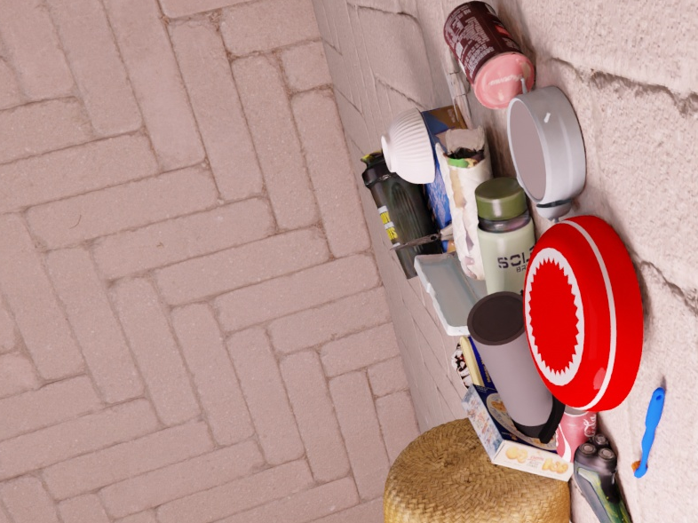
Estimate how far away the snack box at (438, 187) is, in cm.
133.7
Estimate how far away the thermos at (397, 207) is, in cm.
136.2
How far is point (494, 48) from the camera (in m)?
0.90
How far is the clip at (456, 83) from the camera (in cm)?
120.0
